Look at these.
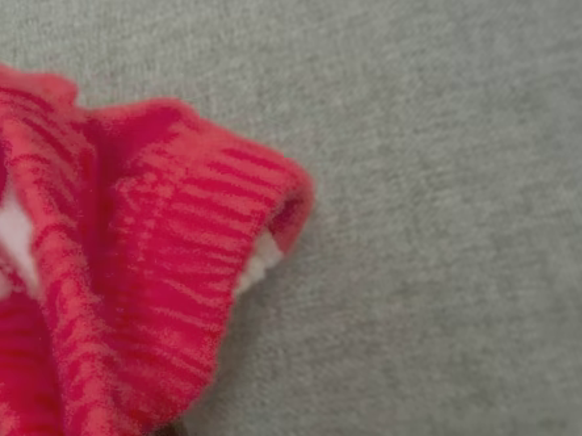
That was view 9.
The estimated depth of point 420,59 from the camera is 11.4 centimeters.
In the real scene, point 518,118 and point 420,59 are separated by 1.8 centimeters, point to point.
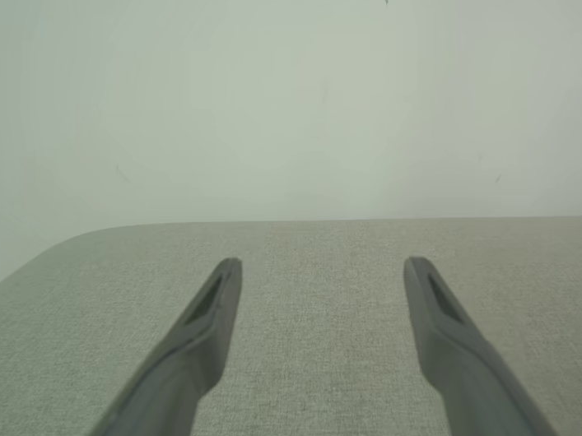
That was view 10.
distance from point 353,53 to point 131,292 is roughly 43.9 centimeters
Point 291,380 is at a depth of 25.1 centimeters.
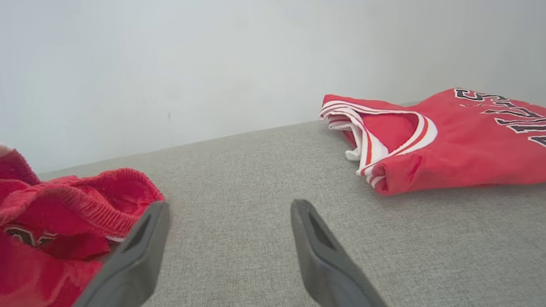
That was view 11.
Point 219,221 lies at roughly 24.5 centimeters from the camera.
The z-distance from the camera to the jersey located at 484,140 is 26.4 centimeters.
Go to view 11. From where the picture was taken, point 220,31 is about 53.1 centimeters away.
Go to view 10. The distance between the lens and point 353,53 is 58.3 centimeters.
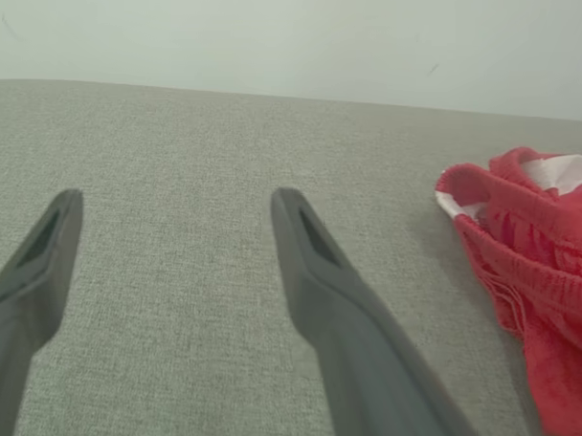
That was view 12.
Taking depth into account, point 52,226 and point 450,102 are 71.2 centimeters apart.
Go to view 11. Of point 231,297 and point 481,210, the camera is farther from point 481,210.
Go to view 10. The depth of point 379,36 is 57.3 centimeters.
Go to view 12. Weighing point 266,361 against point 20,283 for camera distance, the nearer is point 20,283.
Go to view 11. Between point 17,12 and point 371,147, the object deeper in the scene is point 17,12.
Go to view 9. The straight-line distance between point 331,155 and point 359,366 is 3.5 centimeters.
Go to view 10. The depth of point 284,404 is 23.6 centimeters.
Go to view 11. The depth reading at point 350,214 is 23.9 centimeters.
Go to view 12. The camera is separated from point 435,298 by 28.3 centimeters.
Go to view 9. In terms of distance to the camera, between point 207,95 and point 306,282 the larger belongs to point 207,95.
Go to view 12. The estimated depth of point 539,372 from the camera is 24.5 centimeters.
